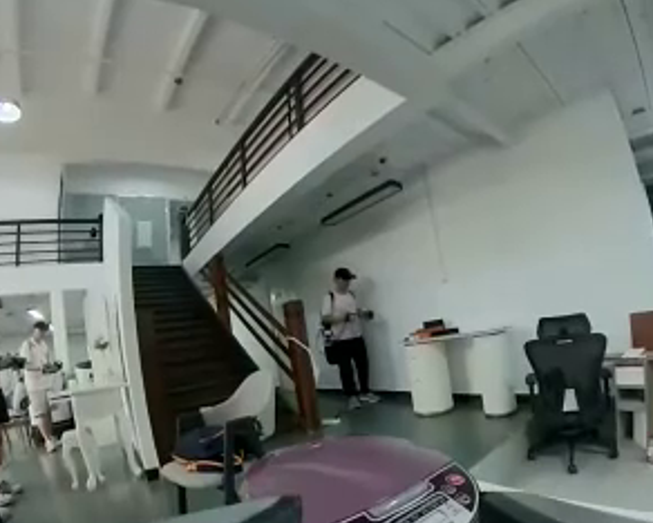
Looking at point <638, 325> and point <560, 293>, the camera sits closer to point <638, 325>.
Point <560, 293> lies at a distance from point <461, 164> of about five feet.
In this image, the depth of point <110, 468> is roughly eight feet.
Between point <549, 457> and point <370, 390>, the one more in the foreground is point <549, 457>.
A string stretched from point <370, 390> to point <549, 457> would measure eight feet.
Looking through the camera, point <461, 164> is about ten feet away.
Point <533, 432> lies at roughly seven feet from the camera.
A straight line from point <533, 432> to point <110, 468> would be twelve feet long.
